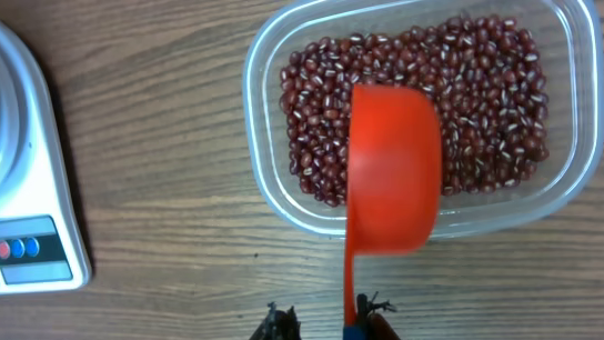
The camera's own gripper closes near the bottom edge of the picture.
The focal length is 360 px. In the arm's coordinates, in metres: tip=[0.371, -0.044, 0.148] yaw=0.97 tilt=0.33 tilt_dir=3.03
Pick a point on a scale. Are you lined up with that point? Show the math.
Scale: at (33, 255)
Spot straight below the gripper: (370, 219)
Error right in the image ~ -0.263 m
Error up in the image ~ -0.036 m
Image right, in the arm's axes = (cos(yaw), sin(yaw)) = (cos(0.97), sin(0.97)) = (0.565, 0.825)
Image up, in the arm's axes = (-sin(yaw), cos(yaw)) = (-0.825, 0.565)
Move = error right * image right + error up * image up = -0.263 * (0.565, 0.825) + (-0.036) * (-0.825, 0.565) = (-0.119, -0.237) m
New position = tip + move = (0.371, -0.044) + (-0.119, -0.237) = (0.252, -0.281) m
Distance to move = sqrt((-0.119)**2 + (-0.237)**2) = 0.265 m
Lined up (within 0.02 m)? 0.265 >= 0.02, so no
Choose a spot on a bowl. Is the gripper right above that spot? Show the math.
Bowl: at (562, 21)
Spot straight below the gripper: (370, 219)
Error right in the image ~ 0.084 m
Error up in the image ~ 0.104 m
Image right, in the arm's axes = (cos(yaw), sin(yaw)) = (cos(0.97), sin(0.97)) = (0.565, 0.825)
Image up, in the arm's axes = (-sin(yaw), cos(yaw)) = (-0.825, 0.565)
Move = error right * image right + error up * image up = 0.084 * (0.565, 0.825) + 0.104 * (-0.825, 0.565) = (-0.038, 0.128) m
New position = tip + move = (0.371, -0.044) + (-0.038, 0.128) = (0.333, 0.084) m
Distance to move = sqrt((-0.038)**2 + 0.128**2) = 0.134 m
Lined up (within 0.02 m)? 0.134 >= 0.02, so no
